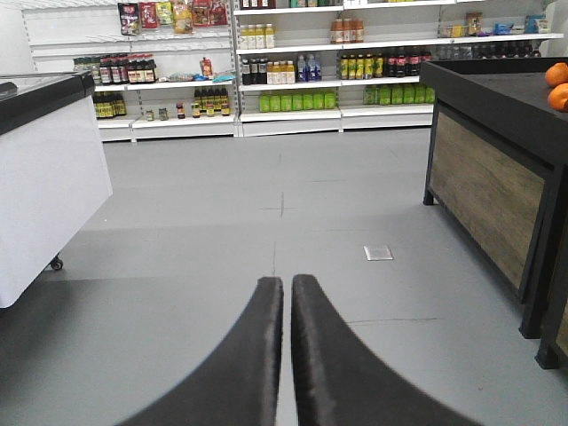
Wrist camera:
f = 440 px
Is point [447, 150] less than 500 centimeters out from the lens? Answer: yes
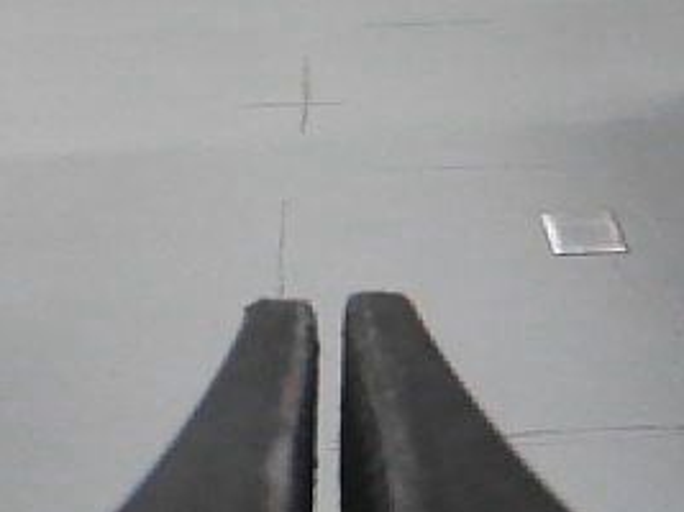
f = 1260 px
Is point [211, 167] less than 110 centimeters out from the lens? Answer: no
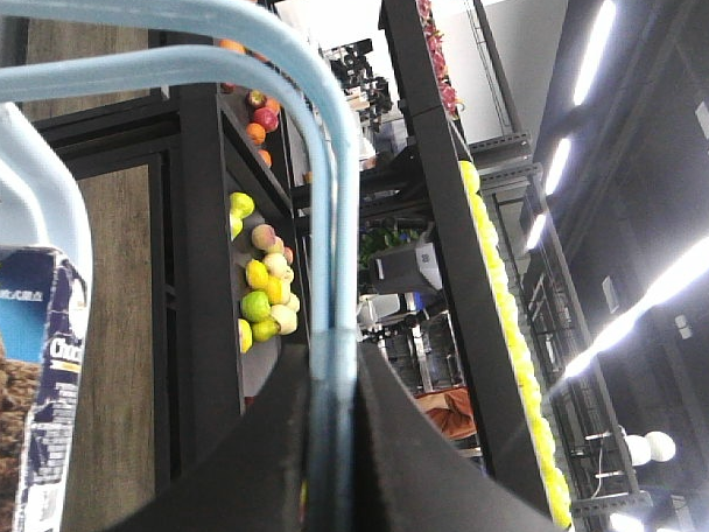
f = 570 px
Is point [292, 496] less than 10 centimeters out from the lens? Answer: yes
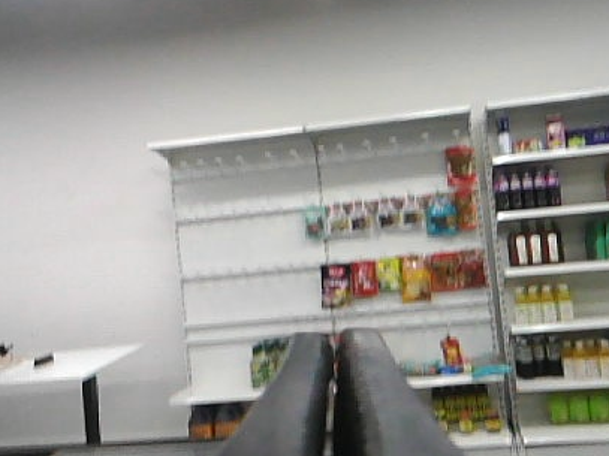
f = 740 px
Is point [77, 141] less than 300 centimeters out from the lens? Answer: no
